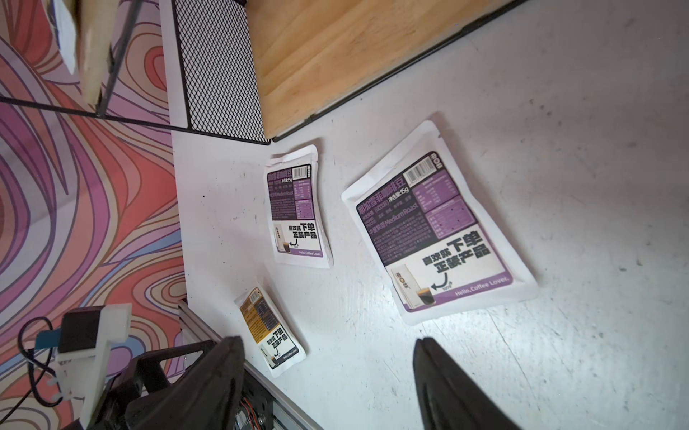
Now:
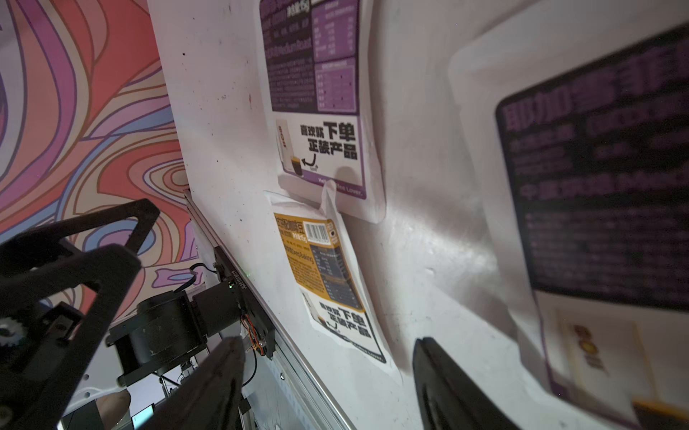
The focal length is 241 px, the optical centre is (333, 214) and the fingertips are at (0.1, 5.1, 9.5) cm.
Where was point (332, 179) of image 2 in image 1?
[306, 250]
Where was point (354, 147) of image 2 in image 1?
[315, 233]
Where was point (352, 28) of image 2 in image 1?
[309, 189]
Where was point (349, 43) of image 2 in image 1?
[309, 194]
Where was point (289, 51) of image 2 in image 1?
[282, 194]
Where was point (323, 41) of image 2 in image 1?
[298, 192]
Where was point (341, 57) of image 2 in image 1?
[306, 198]
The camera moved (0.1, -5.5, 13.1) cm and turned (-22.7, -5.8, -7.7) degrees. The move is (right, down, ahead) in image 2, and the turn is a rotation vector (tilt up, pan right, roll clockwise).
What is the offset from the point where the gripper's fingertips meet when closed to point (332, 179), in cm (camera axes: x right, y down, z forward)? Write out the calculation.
Same point in image 1: (306, 250)
Lens distortion: small, but non-square pixels can throw off triangulation
Depth ~ 14.3 cm
Right of the camera ~ -0.1 cm
Down from the camera ~ -1.9 cm
From the fingertips = (right, down, depth) - fingertips = (-0.1, -1.9, 14.3) - (0.1, 5.1, 9.5) = (-0.2, -7.0, 4.8) cm
Would the fingertips close on that exact spot? no
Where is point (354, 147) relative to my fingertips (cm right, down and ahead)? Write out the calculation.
Same point in image 1: (315, 233)
Lens distortion: small, but non-square pixels can throw off triangulation
Depth ~ 12.0 cm
Right of the camera ~ 1.0 cm
Down from the camera ~ -3.1 cm
From the fingertips = (right, down, depth) - fingertips = (1.0, -3.1, 12.0) - (0.1, 5.1, 9.5) = (0.9, -8.2, 2.5) cm
Would the fingertips close on that exact spot? no
